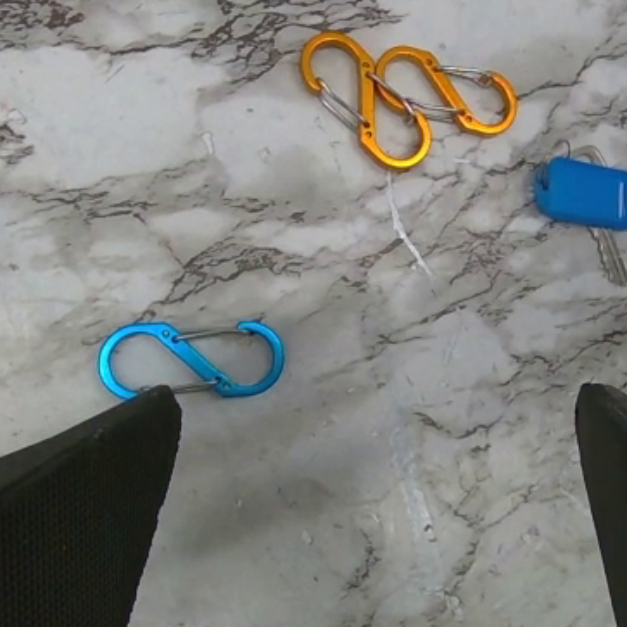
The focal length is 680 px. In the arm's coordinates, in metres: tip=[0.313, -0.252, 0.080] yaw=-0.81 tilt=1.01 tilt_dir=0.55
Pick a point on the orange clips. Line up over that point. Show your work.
Orange clips: at (405, 97)
Going straight down, the gripper lands at: (318, 396)
Offset right in the image ≈ 0.026 m
Offset up in the image ≈ 0.095 m
Image right, in the arm's axes = (cos(yaw), sin(yaw)) = (cos(-0.81), sin(-0.81)) = (0.689, -0.724)
Image up, in the arm's axes = (-sin(yaw), cos(yaw)) = (0.724, 0.689)
Move = offset right × image right + offset up × image up = 0.026 × (0.689, -0.724) + 0.095 × (0.724, 0.689) = (0.087, 0.047) m
Goal = tip + move = (0.313, -0.252) + (0.087, 0.047) = (0.400, -0.205) m
Distance to move = √(0.087² + 0.047²) = 0.099 m
Lined up already (within 0.02 m)? 0.099 ≥ 0.02, so no
